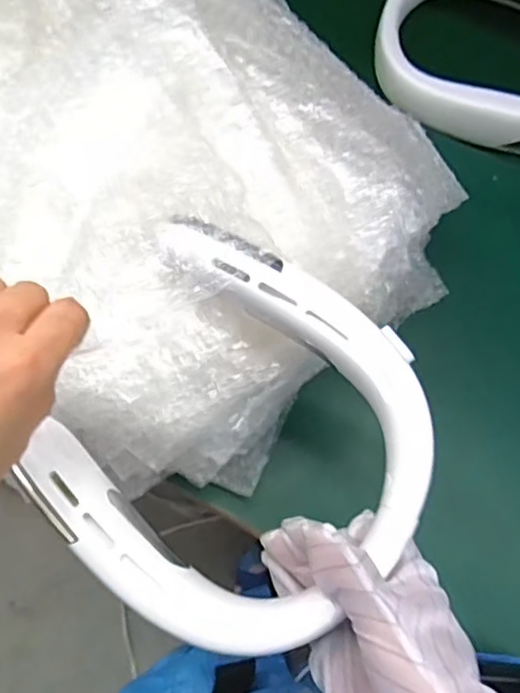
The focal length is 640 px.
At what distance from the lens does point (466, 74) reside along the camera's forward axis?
67.7 centimetres

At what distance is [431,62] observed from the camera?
682mm

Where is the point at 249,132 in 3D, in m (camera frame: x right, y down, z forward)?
(-0.006, -0.128, 0.390)

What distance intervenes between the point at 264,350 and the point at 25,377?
0.584 feet

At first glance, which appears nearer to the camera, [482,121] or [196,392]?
[196,392]

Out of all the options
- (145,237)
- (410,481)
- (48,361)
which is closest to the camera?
(48,361)

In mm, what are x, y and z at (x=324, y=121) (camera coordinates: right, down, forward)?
(39, -136, 396)

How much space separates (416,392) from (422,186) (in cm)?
14.7

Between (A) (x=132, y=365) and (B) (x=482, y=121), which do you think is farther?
(B) (x=482, y=121)

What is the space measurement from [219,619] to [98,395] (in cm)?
14.7

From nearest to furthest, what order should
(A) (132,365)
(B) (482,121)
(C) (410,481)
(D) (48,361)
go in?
(D) (48,361) < (C) (410,481) < (A) (132,365) < (B) (482,121)

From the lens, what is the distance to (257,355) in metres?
0.387

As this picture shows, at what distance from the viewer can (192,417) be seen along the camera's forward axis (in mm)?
391

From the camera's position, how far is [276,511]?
49.0 centimetres

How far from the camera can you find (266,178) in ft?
1.266

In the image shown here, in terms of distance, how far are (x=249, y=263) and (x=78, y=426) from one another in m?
0.149

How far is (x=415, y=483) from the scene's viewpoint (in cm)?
29.0

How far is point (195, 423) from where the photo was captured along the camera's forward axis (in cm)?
39.3

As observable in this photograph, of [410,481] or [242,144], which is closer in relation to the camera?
[410,481]

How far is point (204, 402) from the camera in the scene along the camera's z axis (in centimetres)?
39.3

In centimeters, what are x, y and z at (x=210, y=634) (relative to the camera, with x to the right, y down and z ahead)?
(-2.3, 13.4, 29.0)

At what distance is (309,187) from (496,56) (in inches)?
15.30

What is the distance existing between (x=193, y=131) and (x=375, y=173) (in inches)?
4.25
